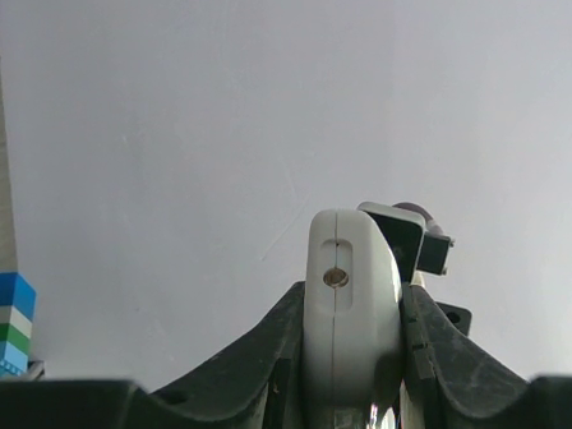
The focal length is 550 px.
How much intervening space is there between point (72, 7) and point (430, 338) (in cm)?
74.4

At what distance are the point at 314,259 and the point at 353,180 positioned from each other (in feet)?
2.242

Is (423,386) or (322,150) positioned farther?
(322,150)

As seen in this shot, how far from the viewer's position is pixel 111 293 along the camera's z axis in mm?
781

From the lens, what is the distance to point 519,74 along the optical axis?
0.795 m

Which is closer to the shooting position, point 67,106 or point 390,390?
point 390,390

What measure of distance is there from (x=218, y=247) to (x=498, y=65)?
0.487m

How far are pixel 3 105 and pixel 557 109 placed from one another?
763 mm

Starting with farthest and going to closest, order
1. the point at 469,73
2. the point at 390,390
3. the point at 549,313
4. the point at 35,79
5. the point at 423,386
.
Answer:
the point at 549,313
the point at 469,73
the point at 35,79
the point at 390,390
the point at 423,386

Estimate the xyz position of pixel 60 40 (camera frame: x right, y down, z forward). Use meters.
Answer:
(-0.274, -0.215, 0.728)

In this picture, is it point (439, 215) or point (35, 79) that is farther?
point (439, 215)

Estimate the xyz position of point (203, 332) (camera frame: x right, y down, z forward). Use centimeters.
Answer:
(-11.3, 16.8, 80.3)

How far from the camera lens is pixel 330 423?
0.350ft

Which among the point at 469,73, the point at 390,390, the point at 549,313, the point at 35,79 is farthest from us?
the point at 549,313

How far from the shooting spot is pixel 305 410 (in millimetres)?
108

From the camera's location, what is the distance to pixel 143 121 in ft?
2.471

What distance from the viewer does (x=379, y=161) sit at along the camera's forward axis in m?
0.793

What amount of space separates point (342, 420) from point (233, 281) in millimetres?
698

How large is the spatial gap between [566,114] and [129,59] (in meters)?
0.639

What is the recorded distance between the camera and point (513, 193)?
0.822 metres

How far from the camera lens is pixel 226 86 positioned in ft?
2.485

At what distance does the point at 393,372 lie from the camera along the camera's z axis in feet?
0.353

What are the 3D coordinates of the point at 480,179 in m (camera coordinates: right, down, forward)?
(0.299, -0.054, 0.813)
